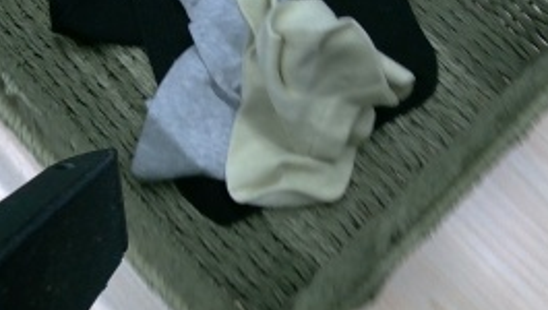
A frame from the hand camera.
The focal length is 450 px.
Query: Please tell me the depth of the cream sock at x=305, y=102 as seen from the camera. Give it in inches. Answer in a sentence.
Result: The camera depth at the cream sock at x=305, y=102 is 10.0 in.
Query: Compute the depth of the spot at pixel x=412, y=42 in camera coordinates. Give it in inches. Answer in a sentence.
Result: Measured from the camera, the spot at pixel x=412, y=42 is 11.5 in away.
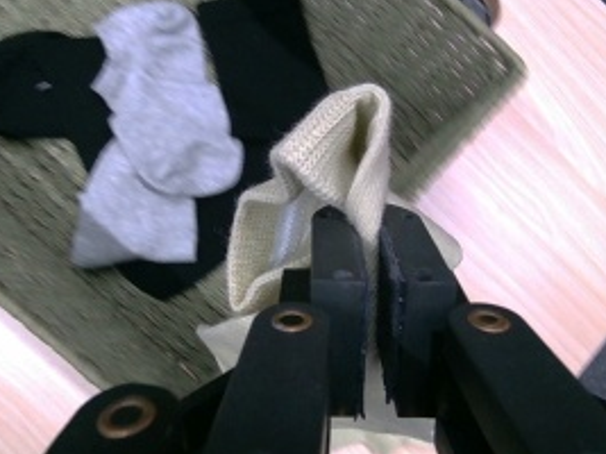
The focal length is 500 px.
Query: Please tell me the depth of the basket at x=430, y=66 as seen from the camera. Give it in inches. Tell me briefly.
Result: The camera depth at the basket at x=430, y=66 is 12.0 in.
Query: Compute the depth of the grey sock at x=157, y=146 in camera coordinates. Give it in inches. Answer in a sentence.
Result: Measured from the camera, the grey sock at x=157, y=146 is 12.6 in away.
